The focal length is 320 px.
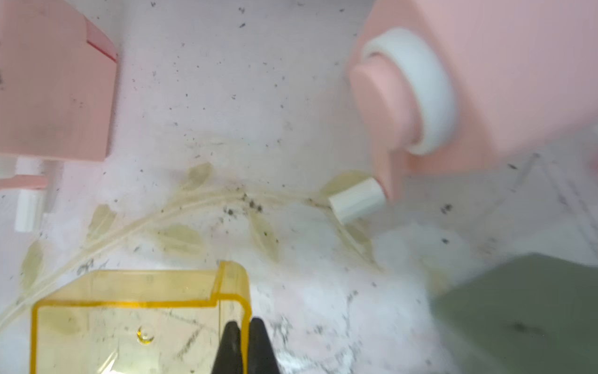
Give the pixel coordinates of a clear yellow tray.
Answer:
[135,361]

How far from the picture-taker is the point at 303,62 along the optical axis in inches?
6.16

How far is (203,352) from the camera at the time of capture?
0.14 meters

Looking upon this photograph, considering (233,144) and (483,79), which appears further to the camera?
(233,144)

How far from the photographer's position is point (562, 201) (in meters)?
0.16

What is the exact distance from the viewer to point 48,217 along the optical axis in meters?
0.15

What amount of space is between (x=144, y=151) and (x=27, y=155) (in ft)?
0.20

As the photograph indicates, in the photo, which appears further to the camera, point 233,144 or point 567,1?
point 233,144

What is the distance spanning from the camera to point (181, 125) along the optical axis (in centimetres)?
15.3

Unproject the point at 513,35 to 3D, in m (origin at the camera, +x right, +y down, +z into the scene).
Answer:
(0.048, -0.033, 0.081)

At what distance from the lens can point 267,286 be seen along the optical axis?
156 mm

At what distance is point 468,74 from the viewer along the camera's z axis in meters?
0.08

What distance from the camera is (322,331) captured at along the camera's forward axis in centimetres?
15.8

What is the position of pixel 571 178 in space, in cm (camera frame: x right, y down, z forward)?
(11.5, -0.5, 16.2)

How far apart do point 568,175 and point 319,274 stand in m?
0.12

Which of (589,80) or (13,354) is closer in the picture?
(589,80)

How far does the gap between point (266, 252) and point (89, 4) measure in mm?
158
